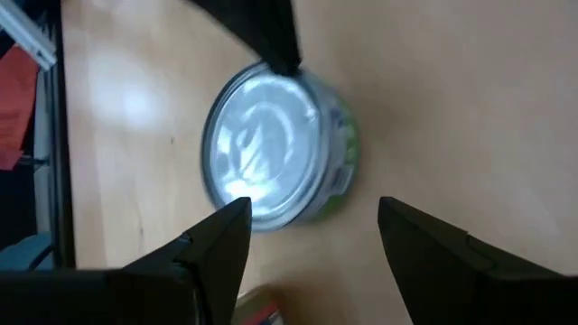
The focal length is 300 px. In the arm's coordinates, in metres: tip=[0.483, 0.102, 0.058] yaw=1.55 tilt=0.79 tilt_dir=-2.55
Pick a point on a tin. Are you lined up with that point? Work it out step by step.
Tin: pixel (266, 148)
Where the gripper would land if lowered vertically: (360, 221)
Offset right in the image ~ -0.031 m
Offset up in the image ~ 0.033 m
Image right, in the arm's axes = (cos(yaw), sin(yaw)) = (cos(1.55), sin(1.55)) = (0.021, 1.000)
Image up, in the arm's axes = (-sin(yaw), cos(yaw)) = (-1.000, 0.021)
Move = offset right * image right + offset up * image up = -0.031 * (0.021, 1.000) + 0.033 * (-1.000, 0.021) = (-0.034, -0.030) m
Target = tip + move = (0.483, 0.102) + (-0.034, -0.030) = (0.449, 0.072) m
Distance to move = sqrt((-0.034)**2 + (-0.030)**2) = 0.045 m
Lined up (within 0.02 m)? 0.045 >= 0.02, so no
